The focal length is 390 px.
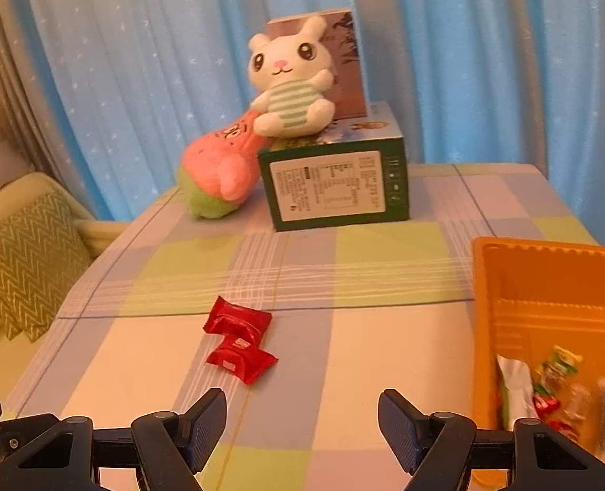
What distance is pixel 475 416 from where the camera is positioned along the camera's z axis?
222 millimetres

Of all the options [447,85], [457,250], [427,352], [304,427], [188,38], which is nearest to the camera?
[304,427]

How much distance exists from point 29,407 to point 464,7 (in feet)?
3.252

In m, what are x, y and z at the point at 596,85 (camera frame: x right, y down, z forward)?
(0.588, -0.354, 0.587)

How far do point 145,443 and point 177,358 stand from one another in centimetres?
35.9

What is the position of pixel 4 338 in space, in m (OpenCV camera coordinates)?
(-1.043, 0.280, 1.057)

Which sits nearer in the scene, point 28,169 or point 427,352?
point 427,352

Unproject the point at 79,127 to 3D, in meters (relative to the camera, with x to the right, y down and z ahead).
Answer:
(-0.795, -0.452, 1.216)

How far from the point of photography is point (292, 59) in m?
0.508

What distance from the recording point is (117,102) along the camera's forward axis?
1.107 metres

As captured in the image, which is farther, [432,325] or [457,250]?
[457,250]

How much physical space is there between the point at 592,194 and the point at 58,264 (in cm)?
152.7

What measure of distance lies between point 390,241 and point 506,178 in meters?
0.303

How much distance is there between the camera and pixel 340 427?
305 millimetres

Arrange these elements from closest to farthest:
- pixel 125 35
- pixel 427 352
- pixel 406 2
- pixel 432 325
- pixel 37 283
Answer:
1. pixel 427 352
2. pixel 432 325
3. pixel 406 2
4. pixel 125 35
5. pixel 37 283

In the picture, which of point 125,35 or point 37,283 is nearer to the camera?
point 125,35

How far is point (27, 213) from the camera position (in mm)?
1096

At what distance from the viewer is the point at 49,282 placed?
1.091 metres

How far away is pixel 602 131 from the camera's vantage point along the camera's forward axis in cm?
62.4

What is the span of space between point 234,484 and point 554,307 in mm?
368

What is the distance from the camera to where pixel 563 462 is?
0.202ft

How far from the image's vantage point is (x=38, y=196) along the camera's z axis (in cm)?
117.6

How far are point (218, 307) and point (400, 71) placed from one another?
55.4 centimetres
